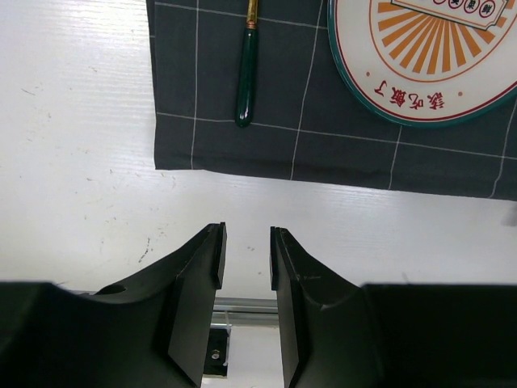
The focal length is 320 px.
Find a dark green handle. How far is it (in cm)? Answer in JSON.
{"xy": [250, 44], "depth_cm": 26.2}
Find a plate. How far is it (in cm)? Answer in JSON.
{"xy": [426, 62], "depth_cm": 27.4}
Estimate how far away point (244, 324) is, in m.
0.43
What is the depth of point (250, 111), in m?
0.29
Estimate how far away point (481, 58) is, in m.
0.27
